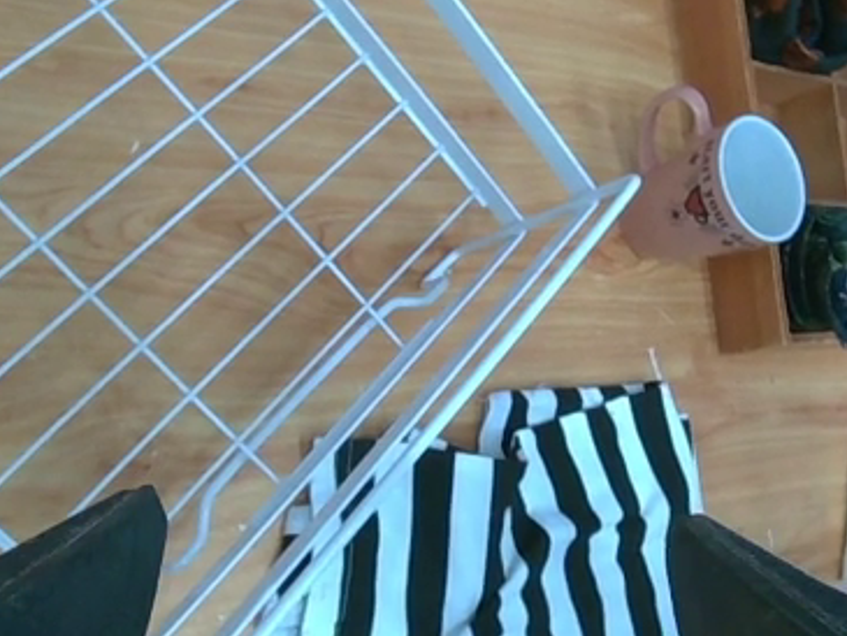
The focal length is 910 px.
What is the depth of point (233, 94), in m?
0.424
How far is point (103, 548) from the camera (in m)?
0.123
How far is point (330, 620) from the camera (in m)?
0.410
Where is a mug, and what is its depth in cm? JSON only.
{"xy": [729, 196], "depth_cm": 49.1}
